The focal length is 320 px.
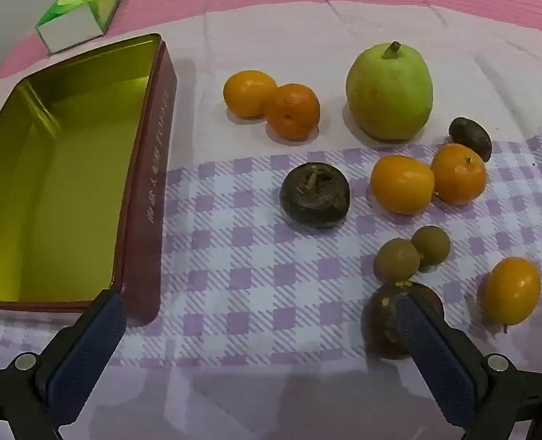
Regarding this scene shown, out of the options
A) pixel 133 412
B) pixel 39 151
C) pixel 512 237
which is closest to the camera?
pixel 133 412

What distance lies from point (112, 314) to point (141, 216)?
3.18 inches

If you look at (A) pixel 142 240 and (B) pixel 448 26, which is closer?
(A) pixel 142 240

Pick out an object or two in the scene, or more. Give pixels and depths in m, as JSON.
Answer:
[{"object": "dark fruit", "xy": [382, 324], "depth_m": 0.144}, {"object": "green pear", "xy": [389, 90], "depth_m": 0.175}, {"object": "empty maroon tin", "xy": [150, 180], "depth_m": 0.182}]

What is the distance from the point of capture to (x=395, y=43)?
16.9 cm

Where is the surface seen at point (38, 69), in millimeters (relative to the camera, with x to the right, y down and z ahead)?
(-325, -206, 325)

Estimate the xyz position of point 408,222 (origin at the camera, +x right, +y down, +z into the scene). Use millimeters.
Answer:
(86, 3, 187)

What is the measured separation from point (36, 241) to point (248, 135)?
185 mm

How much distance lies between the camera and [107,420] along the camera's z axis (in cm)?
14.2

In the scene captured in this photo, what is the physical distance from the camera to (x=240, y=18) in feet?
1.029

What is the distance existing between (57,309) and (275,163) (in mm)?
160

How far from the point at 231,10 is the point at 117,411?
0.407m

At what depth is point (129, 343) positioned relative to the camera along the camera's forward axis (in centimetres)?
16.4

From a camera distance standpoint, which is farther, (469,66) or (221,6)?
(221,6)

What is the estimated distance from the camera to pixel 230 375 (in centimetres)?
15.4

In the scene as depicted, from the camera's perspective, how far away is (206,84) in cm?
25.9

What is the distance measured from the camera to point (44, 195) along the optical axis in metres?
0.217

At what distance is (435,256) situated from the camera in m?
0.159
